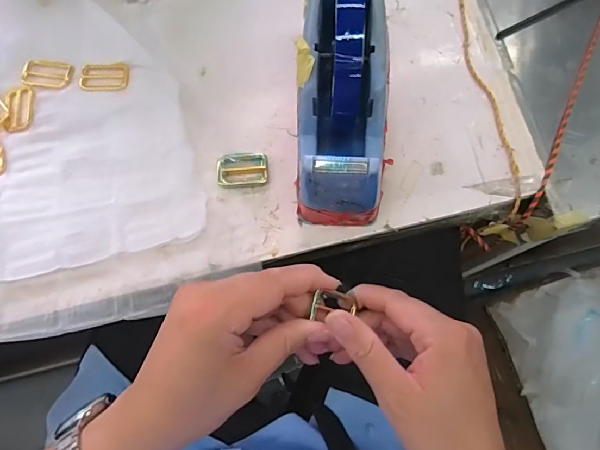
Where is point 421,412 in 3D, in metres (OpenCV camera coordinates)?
(0.075, 0.115, 0.252)

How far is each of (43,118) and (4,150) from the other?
1.82 inches

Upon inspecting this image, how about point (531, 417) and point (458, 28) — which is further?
point (531, 417)

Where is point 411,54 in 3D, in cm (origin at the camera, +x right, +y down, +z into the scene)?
(11.6, -17.5, 43.1)

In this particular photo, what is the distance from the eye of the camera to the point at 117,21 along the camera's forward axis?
42.6 cm

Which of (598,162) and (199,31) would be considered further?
(199,31)

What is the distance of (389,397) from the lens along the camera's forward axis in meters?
0.260

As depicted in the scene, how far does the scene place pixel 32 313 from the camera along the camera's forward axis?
381 mm

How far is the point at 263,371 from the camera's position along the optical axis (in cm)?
27.1

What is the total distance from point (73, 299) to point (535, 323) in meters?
0.721

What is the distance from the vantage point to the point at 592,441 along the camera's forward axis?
60.0cm

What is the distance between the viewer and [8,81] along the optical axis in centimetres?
44.5

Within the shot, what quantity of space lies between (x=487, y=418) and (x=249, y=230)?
24.2 centimetres

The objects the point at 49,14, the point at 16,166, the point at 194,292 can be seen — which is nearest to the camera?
the point at 194,292

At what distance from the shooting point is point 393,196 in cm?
39.3

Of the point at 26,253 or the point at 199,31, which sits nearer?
the point at 26,253

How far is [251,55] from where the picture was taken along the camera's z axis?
0.460 m

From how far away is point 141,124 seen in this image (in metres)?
0.418

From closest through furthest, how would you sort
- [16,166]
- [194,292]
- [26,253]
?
[194,292], [26,253], [16,166]

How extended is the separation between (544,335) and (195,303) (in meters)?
0.690

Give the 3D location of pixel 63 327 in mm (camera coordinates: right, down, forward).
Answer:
(-201, 89, 378)

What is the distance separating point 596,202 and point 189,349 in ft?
1.218

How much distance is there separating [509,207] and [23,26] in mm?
524
